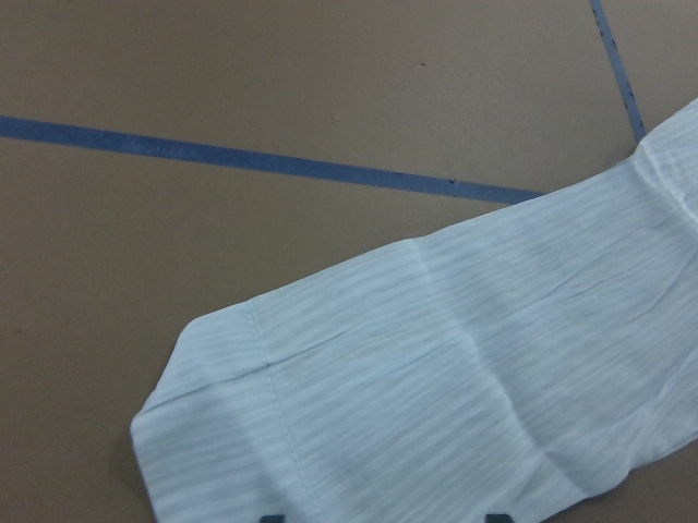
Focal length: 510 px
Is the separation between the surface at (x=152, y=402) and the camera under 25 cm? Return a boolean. true
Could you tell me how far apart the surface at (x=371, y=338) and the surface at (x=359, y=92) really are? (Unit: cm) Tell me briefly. approx 13.1 cm
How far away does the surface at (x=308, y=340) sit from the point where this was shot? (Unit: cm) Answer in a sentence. It's roughly 19.6 cm from the lens.
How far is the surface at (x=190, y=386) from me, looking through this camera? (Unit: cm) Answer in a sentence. The surface at (x=190, y=386) sits about 17.5 cm away.
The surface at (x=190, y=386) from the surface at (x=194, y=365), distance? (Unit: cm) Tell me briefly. 0.8 cm
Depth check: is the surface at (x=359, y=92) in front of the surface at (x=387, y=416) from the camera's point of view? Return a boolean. false
